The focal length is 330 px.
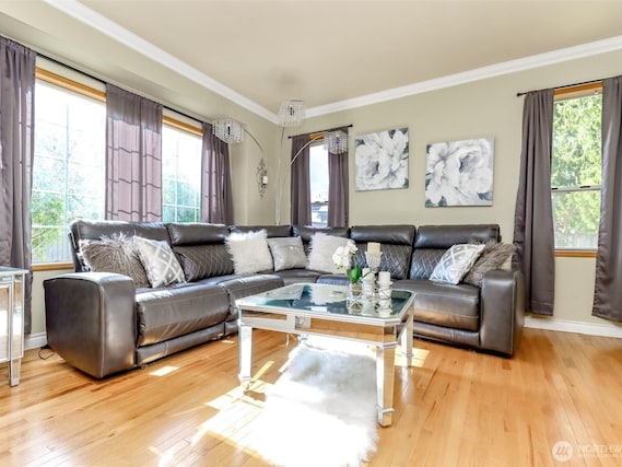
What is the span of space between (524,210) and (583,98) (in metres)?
1.15

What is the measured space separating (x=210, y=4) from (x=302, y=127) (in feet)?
7.55

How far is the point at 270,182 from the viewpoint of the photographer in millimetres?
4724

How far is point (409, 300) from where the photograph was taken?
6.60ft

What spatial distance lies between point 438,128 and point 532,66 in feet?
3.18

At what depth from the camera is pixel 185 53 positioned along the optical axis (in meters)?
3.05

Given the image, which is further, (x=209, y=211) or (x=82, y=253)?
(x=209, y=211)

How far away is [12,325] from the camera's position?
180cm

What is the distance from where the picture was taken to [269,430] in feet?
4.66

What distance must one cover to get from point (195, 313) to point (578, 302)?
3.36 m

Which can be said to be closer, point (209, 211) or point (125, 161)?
point (125, 161)

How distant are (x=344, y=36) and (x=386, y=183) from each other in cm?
172

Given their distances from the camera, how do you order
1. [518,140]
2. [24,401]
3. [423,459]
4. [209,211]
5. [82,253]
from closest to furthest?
[423,459] < [24,401] < [82,253] < [518,140] < [209,211]

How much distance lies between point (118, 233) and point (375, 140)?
2983 millimetres

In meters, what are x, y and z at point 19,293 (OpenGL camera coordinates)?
(-1.67, -0.34, -1.84)

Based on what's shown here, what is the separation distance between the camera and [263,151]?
457cm

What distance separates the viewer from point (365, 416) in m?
1.54

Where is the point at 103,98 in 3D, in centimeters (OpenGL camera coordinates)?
(-186, 120, -290)

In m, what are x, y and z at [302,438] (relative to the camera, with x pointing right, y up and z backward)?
(-0.04, -0.85, -1.37)

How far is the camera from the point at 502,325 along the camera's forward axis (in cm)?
233

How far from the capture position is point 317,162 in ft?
14.9

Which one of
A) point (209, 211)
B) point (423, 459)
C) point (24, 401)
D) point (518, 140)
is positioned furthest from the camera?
point (209, 211)

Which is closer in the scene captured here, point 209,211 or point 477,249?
point 477,249
